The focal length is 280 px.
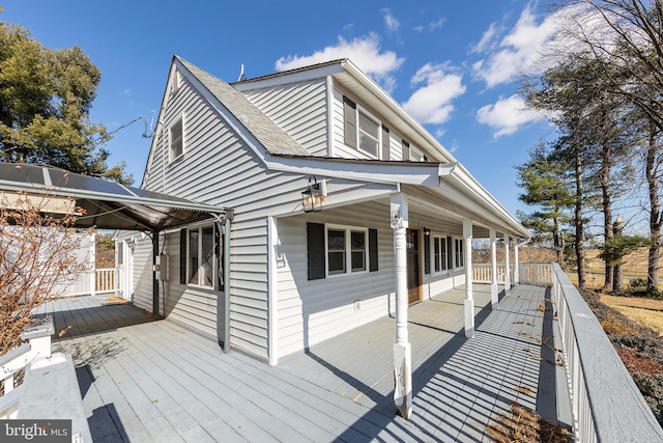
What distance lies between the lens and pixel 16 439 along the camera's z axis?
1.43 metres

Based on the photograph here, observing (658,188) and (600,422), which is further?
(658,188)

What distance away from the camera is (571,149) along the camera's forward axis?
14.0 meters

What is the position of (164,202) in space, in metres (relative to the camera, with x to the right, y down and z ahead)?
(-2.49, -0.28, 4.17)

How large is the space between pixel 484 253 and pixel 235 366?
23.7 meters

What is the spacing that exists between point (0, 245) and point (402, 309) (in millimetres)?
3855

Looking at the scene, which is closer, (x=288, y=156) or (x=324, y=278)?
(x=288, y=156)

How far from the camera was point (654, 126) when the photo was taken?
8.21 metres

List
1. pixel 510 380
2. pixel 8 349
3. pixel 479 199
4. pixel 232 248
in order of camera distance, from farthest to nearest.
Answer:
pixel 232 248 → pixel 479 199 → pixel 510 380 → pixel 8 349

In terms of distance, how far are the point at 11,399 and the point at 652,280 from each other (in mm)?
18582

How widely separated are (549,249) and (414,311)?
1481cm

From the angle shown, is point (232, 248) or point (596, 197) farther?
point (596, 197)

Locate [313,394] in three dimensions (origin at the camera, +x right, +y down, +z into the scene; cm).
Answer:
(-21, 203, 329)

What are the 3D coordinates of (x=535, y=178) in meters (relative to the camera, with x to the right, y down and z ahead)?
(11.24, -2.35, 15.51)

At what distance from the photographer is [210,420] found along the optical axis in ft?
9.34

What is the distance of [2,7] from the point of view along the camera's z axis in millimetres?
10773

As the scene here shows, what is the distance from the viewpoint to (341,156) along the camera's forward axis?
5.16m

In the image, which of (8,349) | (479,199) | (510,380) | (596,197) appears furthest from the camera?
(596,197)

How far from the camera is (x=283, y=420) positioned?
9.26 ft

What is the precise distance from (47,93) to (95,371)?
1356cm

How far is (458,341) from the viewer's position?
4.99 metres

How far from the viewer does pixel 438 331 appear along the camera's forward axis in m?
5.55

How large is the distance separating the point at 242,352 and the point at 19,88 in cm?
1449
